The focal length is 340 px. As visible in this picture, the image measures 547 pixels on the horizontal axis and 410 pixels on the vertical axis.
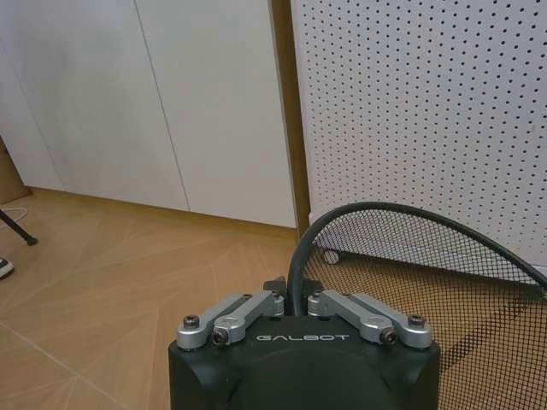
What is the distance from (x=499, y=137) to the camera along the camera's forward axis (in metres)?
0.55

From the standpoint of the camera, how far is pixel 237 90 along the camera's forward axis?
0.81 m

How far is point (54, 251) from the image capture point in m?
1.16

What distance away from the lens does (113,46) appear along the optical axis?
954 mm

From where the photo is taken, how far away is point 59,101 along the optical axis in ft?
3.96

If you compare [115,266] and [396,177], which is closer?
[396,177]

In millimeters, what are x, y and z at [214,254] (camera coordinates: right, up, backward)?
(-170, -131, -989)

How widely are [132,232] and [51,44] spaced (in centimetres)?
66.7

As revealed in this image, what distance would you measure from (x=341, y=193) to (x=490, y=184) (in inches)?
11.16

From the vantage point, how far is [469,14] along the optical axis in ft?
1.66

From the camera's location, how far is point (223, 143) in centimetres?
90.7

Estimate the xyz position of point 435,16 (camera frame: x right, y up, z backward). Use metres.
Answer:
(0.258, 0.308, -0.528)

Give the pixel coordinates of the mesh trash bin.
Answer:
[410,257]

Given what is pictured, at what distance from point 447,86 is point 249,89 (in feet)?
1.40

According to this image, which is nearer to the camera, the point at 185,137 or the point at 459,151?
the point at 459,151

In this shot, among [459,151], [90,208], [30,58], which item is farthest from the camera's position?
[90,208]

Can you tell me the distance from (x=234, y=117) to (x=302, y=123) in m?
0.18

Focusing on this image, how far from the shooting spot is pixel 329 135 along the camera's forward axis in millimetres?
708
